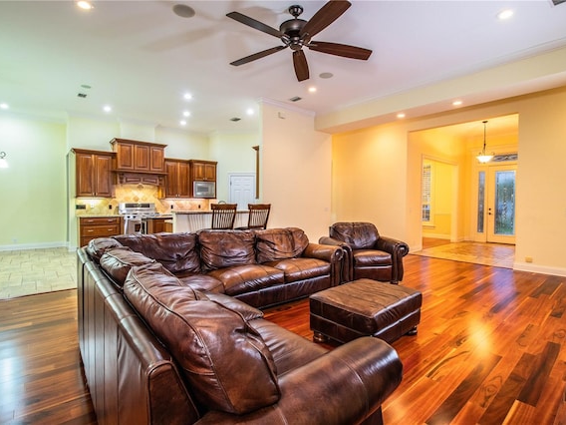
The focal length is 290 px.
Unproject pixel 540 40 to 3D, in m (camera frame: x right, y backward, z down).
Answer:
(3.17, -3.60, -2.11)

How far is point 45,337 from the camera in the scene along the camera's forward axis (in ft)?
8.70

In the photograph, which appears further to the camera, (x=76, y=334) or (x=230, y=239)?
(x=230, y=239)

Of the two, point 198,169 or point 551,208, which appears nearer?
point 551,208

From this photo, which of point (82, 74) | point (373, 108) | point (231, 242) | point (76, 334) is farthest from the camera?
point (373, 108)

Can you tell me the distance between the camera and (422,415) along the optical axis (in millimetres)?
1701

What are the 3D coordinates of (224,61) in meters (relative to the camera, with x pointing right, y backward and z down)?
(-0.83, -4.18, -2.16)

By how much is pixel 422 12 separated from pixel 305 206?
13.3ft

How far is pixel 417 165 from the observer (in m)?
7.16

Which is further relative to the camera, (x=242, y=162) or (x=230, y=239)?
(x=242, y=162)

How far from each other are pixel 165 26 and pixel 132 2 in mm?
444

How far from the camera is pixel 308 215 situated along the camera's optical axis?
21.5 ft

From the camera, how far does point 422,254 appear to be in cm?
672

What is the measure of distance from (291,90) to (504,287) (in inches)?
178

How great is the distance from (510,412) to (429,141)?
7.07 metres

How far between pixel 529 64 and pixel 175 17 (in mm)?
4539

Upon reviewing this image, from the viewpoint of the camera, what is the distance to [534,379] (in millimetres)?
2031

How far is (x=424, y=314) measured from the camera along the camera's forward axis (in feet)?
10.4

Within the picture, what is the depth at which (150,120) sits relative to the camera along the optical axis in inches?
293

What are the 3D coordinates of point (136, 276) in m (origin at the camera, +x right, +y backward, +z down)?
(-0.65, -1.28, 0.28)

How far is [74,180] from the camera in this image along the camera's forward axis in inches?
267

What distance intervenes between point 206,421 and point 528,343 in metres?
2.98

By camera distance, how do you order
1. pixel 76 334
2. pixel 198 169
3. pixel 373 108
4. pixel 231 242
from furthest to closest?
pixel 198 169
pixel 373 108
pixel 231 242
pixel 76 334
